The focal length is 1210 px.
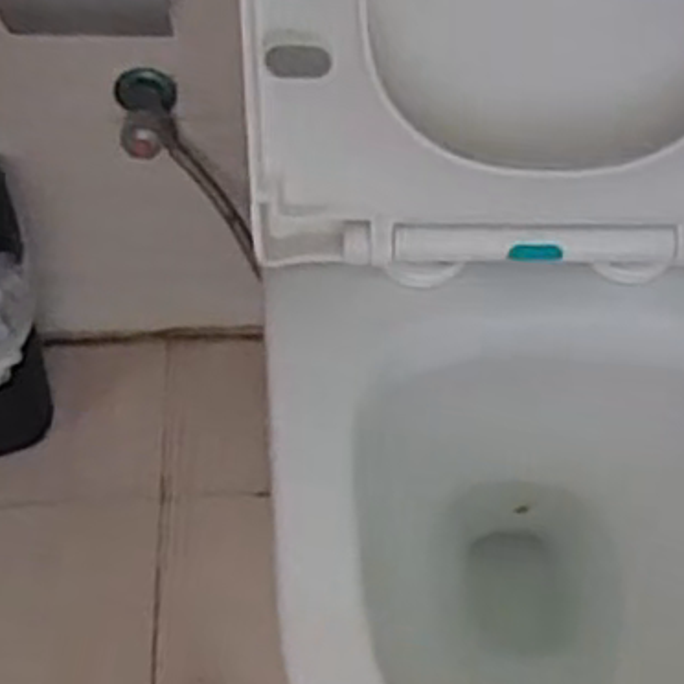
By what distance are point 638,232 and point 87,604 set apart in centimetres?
55.6

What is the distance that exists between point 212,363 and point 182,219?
0.556ft

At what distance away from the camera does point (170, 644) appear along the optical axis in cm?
100.4

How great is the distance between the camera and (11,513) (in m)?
1.039

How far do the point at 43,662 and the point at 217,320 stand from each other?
0.359 metres

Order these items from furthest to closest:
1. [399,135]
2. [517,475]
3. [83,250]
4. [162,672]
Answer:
[83,250] > [162,672] > [517,475] > [399,135]

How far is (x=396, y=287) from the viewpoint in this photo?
2.448 ft

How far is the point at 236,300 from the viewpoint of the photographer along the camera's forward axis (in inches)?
45.26

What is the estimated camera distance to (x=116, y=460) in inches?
43.18

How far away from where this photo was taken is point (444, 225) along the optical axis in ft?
2.387

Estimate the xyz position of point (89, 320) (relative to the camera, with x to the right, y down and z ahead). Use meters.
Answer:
(-0.237, -0.020, 1.159)

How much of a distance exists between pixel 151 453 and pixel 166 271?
0.166 metres

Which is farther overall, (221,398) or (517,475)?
(221,398)

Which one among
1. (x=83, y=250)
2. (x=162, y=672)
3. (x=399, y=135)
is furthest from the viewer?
(x=83, y=250)

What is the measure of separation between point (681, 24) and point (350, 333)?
0.876ft

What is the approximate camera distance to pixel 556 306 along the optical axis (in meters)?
0.750

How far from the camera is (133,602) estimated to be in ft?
3.346

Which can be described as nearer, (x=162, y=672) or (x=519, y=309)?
(x=519, y=309)

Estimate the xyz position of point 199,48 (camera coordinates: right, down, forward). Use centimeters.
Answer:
(-10.7, -22.1, 92.5)

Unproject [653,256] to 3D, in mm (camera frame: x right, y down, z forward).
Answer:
(194, -54, 743)

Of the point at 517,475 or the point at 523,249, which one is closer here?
the point at 523,249

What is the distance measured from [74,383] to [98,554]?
0.588ft

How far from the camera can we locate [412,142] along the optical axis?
685 millimetres
